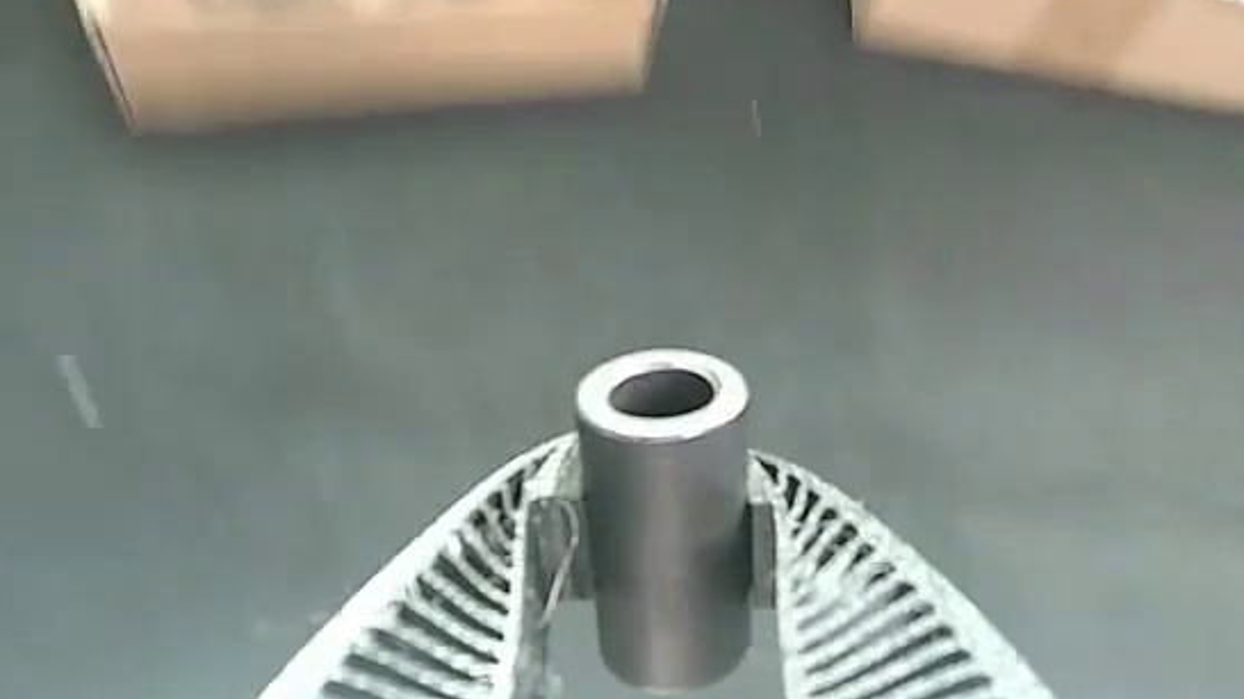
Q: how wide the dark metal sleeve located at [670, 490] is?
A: 1.8 cm.
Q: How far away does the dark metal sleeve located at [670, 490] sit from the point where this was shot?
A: 10.9 cm.
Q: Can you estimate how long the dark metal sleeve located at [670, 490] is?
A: 4.1 cm.
